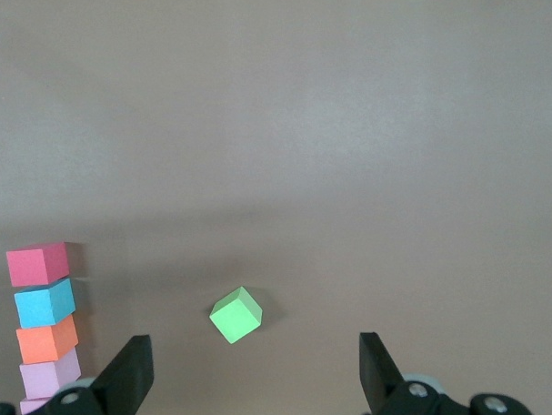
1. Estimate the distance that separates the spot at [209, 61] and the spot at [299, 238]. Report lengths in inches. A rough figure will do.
About 13in, straight-line.
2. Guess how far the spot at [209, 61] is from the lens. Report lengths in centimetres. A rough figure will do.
58cm or so.
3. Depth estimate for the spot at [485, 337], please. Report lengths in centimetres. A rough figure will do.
Roughly 62cm.
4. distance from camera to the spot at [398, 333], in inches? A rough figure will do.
I'd estimate 25in.
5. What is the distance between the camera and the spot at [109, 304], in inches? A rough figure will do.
It's about 25in away.
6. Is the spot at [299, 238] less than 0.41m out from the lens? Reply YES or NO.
NO
